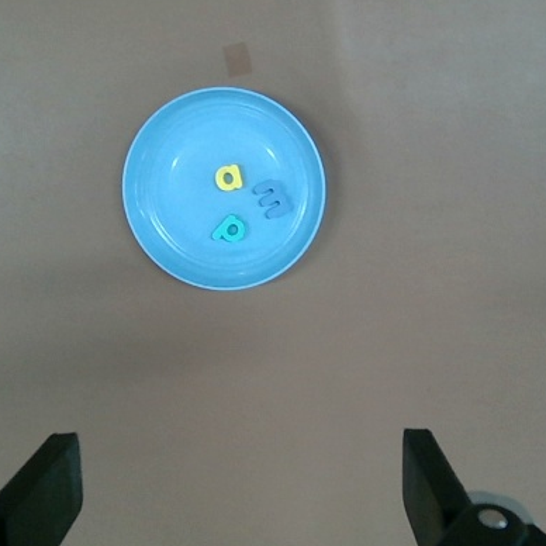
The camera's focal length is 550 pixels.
how much distance between gripper fingers and the yellow letter at 230,179
A) 40.4 centimeters B) 18.5 centimeters C) 8.4 centimeters
=> A
Does the teal letter at 230,228 lie left or right of the jaws?
A) right B) left
=> B
How much distance separates the camera from the teal letter at 230,228?
A) 29.5 centimeters B) 104.0 centimeters C) 55.4 centimeters D) 195.3 centimeters
=> C
wrist view, how much up or down to line the jaws with the teal letter at 230,228?
A) down 3.5 centimeters B) up 3.5 centimeters
=> B
